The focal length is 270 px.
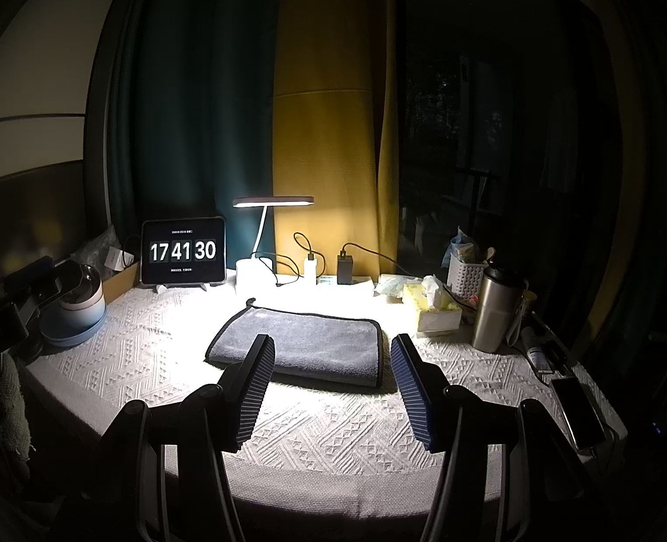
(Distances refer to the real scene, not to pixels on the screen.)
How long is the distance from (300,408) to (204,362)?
19.2cm

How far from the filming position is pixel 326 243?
697 millimetres

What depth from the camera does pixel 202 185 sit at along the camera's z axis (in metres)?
0.67

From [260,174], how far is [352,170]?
0.24 meters

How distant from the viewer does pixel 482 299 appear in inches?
17.71

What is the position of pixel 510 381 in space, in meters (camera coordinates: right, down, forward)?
(0.312, 0.196, 0.374)

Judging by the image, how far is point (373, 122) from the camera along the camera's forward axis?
536 millimetres

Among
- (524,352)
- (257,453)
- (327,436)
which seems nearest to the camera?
(257,453)

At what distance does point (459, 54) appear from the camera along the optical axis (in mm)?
528

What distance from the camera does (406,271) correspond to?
0.75 m

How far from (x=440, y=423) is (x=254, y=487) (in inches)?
11.09

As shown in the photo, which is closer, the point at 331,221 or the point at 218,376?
the point at 218,376

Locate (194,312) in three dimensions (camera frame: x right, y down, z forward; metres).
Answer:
(-0.315, 0.094, 0.550)

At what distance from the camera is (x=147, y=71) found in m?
0.47

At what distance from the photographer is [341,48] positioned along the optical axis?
18.06 inches

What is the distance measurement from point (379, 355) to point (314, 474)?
225 mm

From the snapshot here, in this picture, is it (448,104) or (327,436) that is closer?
(327,436)

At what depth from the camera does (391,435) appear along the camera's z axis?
0.31m

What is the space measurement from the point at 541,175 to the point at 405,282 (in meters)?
0.59

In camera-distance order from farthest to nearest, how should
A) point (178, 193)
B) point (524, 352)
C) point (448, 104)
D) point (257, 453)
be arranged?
point (178, 193)
point (448, 104)
point (524, 352)
point (257, 453)

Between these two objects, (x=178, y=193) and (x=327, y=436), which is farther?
(x=178, y=193)

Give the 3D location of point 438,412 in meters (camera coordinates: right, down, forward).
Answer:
(0.032, 0.043, 0.070)

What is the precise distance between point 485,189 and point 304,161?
0.51m
